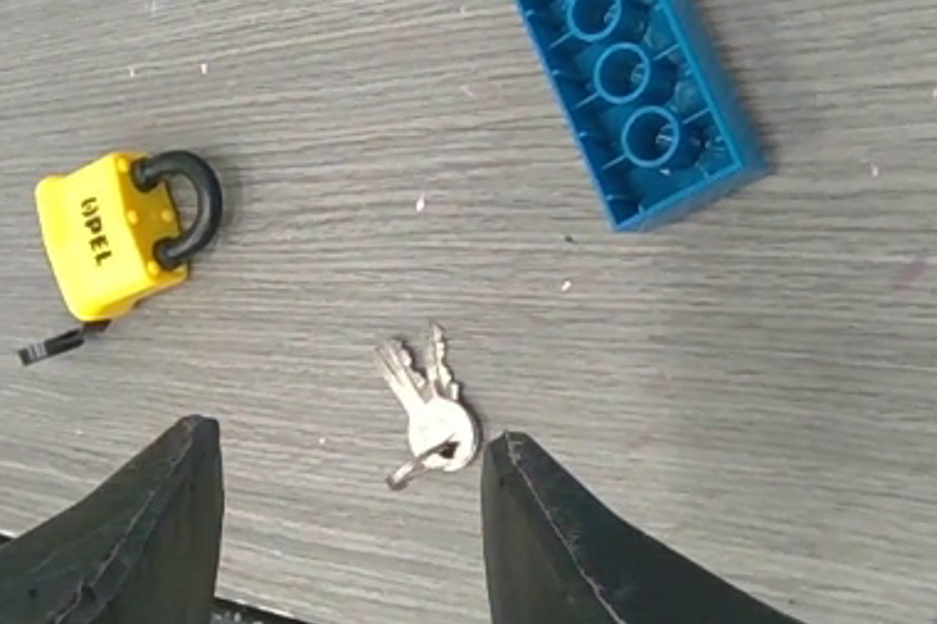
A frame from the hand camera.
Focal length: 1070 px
### Does the yellow lock at x=122, y=245 stretch wider than 7.6 centimeters?
No

### Depth reading at the blue toy brick at x=630, y=60 in cm? Use a full sentence.
From where the picture was taken, the blue toy brick at x=630, y=60 is about 24.3 centimeters away.

### What depth does the camera see the yellow lock at x=122, y=245 at in cm? Use a full sentence.
The estimated depth of the yellow lock at x=122, y=245 from the camera is 33.4 centimeters.

